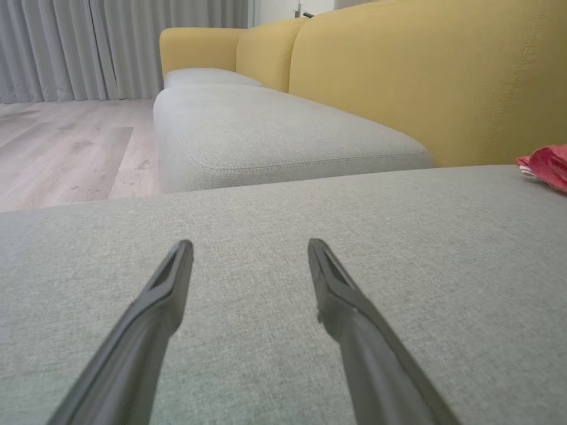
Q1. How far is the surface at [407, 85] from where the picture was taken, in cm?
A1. around 78.8 centimetres

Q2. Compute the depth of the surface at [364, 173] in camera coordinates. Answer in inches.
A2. around 23.3 inches

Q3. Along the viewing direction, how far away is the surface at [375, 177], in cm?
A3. around 38.1 centimetres

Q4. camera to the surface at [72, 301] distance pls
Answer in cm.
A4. around 14.5 centimetres

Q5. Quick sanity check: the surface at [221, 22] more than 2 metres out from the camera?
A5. yes

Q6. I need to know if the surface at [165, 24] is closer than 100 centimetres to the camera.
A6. no

